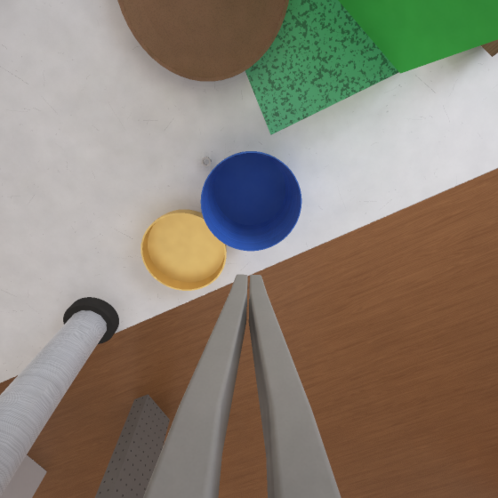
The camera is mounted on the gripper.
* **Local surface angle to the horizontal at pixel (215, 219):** 85 degrees
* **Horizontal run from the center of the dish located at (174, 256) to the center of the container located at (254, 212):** 14.0 cm
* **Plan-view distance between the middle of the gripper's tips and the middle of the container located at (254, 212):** 1.6 cm
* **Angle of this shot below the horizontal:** 67 degrees
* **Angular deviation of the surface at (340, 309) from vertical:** 90 degrees
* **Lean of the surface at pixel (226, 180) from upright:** 90 degrees
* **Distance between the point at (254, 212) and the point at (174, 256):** 15.1 cm
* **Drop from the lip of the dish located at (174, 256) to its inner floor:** 2.2 cm
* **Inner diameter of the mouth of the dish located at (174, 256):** 12.8 cm
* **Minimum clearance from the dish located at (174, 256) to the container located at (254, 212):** 1.5 cm
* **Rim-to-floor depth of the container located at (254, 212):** 8.5 cm
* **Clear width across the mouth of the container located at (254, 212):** 12.3 cm
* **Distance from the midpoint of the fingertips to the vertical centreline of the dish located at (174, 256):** 14.5 cm
